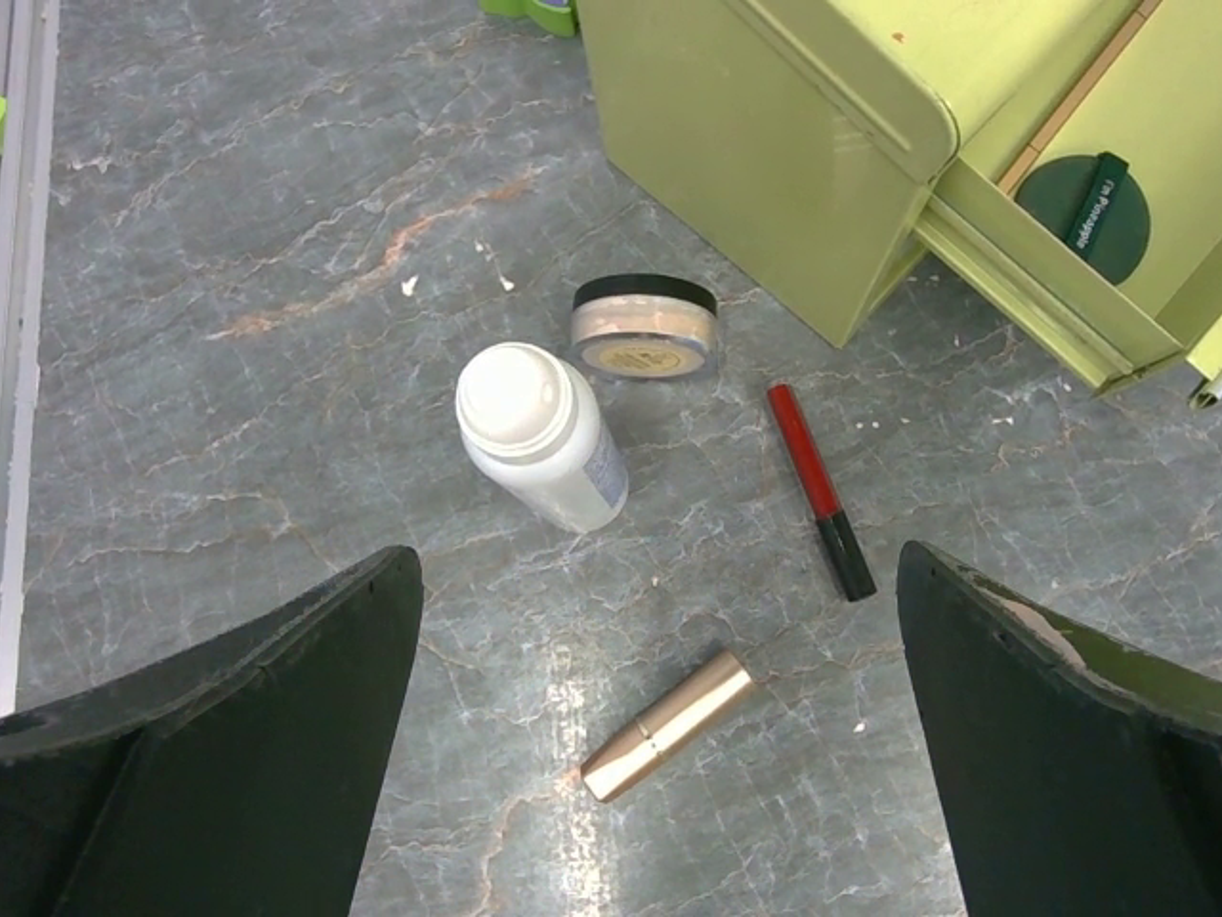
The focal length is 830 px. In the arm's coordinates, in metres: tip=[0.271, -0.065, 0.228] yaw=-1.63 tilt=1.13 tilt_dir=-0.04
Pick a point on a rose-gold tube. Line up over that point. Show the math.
Rose-gold tube: pixel (716, 686)
Going straight down, the gripper lands at: (682, 623)
Error right in the picture ≈ 0.014 m
Error up in the picture ≈ -0.026 m
Picture right, in the arm's axes = (cos(yaw), sin(yaw)) = (cos(-1.63), sin(-1.63)) = (-0.059, -0.998)
Picture up, in the arm's axes = (-sin(yaw), cos(yaw)) = (0.998, -0.059)
Move = error right × picture right + error up × picture up = 0.014 × (-0.059, -0.998) + (-0.026) × (0.998, -0.059) = (-0.027, -0.012) m
Target = tip + move = (0.271, -0.065) + (-0.027, -0.012) = (0.244, -0.077) m
Length of the move = √((-0.027)² + (-0.012)²) = 0.030 m
Lined up before moving (within 0.02 m)? 0.030 ≥ 0.02, so no
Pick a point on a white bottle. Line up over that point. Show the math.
White bottle: pixel (537, 440)
Going straight down, the gripper lands at: (682, 623)
Error right in the picture ≈ -0.037 m
Error up in the picture ≈ 0.045 m
Picture right, in the arm's axes = (cos(yaw), sin(yaw)) = (cos(-1.63), sin(-1.63)) = (-0.059, -0.998)
Picture up, in the arm's axes = (-sin(yaw), cos(yaw)) = (0.998, -0.059)
Move = error right × picture right + error up × picture up = -0.037 × (-0.059, -0.998) + 0.045 × (0.998, -0.059) = (0.047, 0.034) m
Target = tip + move = (0.271, -0.065) + (0.047, 0.034) = (0.318, -0.031) m
Length of the move = √(0.047² + 0.034²) = 0.058 m
Lined up before moving (within 0.02 m)? 0.058 ≥ 0.02, so no
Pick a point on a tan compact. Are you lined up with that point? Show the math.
Tan compact: pixel (644, 333)
Going straight down, the gripper lands at: (682, 623)
Error right in the picture ≈ -0.012 m
Error up in the picture ≈ 0.111 m
Picture right, in the arm's axes = (cos(yaw), sin(yaw)) = (cos(-1.63), sin(-1.63)) = (-0.059, -0.998)
Picture up, in the arm's axes = (-sin(yaw), cos(yaw)) = (0.998, -0.059)
Move = error right × picture right + error up × picture up = -0.012 × (-0.059, -0.998) + 0.111 × (0.998, -0.059) = (0.111, 0.005) m
Target = tip + move = (0.271, -0.065) + (0.111, 0.005) = (0.382, -0.060) m
Length of the move = √(0.111² + 0.005²) = 0.111 m
Lined up (within 0.02 m)? 0.111 ≥ 0.02, so no
